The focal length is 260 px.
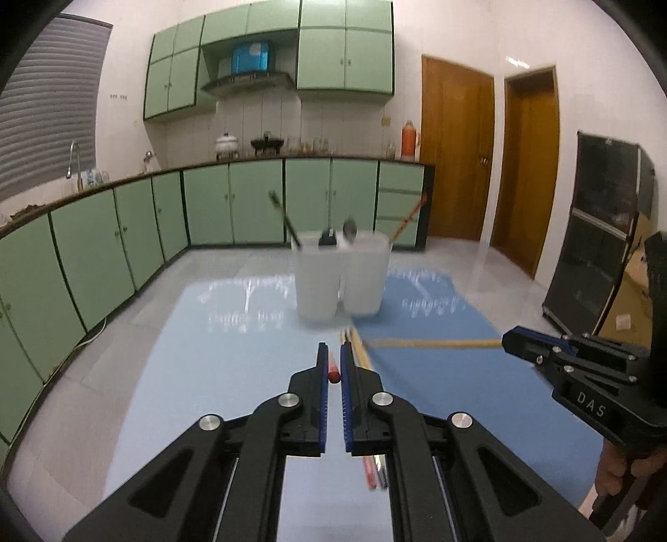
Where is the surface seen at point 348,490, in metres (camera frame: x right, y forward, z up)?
(0.013, 0.174, -0.186)

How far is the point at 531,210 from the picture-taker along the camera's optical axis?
74.94 inches

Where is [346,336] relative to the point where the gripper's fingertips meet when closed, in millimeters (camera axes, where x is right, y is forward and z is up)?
(20, 246, -43)

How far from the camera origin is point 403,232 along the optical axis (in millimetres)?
2046

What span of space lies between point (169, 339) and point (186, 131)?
2.74m

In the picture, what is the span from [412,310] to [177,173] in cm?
218.2

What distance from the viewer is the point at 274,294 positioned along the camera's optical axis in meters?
0.47

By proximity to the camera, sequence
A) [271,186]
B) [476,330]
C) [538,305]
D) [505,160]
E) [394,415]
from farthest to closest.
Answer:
[505,160] → [271,186] → [538,305] → [476,330] → [394,415]

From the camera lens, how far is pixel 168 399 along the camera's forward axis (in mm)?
243

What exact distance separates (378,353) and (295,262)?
176mm

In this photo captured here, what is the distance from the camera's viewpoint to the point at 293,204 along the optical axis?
194.9cm

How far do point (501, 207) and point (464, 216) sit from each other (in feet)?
1.51

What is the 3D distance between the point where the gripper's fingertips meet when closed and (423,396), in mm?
207

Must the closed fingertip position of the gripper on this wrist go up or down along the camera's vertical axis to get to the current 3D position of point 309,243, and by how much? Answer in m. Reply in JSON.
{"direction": "up", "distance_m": 0.100}

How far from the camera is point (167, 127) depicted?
1.98m

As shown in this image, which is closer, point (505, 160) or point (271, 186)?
point (271, 186)

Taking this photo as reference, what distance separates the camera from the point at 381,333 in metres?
0.39

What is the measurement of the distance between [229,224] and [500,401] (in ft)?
7.17

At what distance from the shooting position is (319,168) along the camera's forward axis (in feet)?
5.95

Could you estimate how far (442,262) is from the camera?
6.535 feet

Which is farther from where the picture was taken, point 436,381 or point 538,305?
point 538,305

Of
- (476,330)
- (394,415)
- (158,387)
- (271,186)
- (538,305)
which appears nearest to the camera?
(394,415)

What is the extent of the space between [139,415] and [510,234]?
3.13 meters

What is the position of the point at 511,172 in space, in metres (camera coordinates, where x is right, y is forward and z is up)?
(1.930, 2.080, 1.204)

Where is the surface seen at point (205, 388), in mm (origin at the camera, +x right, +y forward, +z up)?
(-159, 270, -130)

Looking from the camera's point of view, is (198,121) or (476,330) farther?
(198,121)

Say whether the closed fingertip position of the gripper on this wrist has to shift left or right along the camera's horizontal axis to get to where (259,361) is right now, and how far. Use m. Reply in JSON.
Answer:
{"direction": "left", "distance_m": 0.100}
